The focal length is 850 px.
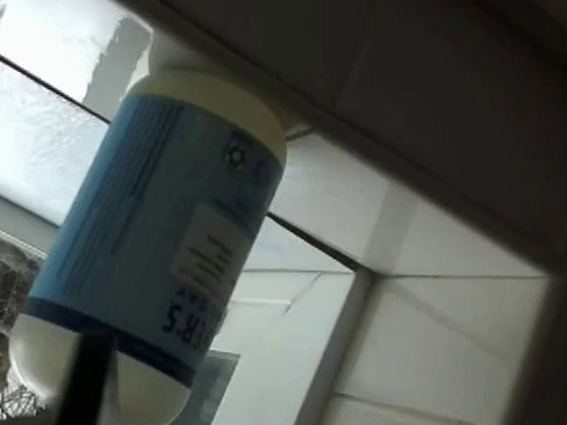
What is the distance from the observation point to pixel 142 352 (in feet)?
0.888

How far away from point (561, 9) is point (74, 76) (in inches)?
7.69

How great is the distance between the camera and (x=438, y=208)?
0.345 m

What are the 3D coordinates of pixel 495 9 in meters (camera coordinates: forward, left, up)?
(0.358, -0.083, 0.080)

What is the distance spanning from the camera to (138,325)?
27.1cm

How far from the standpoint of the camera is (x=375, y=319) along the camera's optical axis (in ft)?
1.452

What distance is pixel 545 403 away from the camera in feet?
1.143

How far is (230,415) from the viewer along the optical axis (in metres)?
0.490

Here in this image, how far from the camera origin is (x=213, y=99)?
29.9 cm

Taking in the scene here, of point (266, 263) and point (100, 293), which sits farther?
point (266, 263)

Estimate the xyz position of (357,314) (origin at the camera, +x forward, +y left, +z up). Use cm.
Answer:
(45.3, -3.8, -5.4)

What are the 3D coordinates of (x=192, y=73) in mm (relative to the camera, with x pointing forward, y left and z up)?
(305, 33, 49)

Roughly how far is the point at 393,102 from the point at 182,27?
0.288 feet

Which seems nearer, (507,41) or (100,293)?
(100,293)

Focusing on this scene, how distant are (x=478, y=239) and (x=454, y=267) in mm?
42

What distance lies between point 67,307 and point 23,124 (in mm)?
202

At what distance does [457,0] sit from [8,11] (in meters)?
0.175

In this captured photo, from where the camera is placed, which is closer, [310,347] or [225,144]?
[225,144]

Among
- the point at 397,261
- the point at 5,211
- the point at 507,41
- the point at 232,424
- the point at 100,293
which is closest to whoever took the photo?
the point at 100,293

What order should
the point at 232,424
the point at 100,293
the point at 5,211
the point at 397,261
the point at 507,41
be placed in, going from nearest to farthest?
the point at 100,293
the point at 507,41
the point at 397,261
the point at 232,424
the point at 5,211

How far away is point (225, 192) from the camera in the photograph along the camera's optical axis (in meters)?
0.293

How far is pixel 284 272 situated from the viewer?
519 millimetres

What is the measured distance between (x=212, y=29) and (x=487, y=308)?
177 millimetres
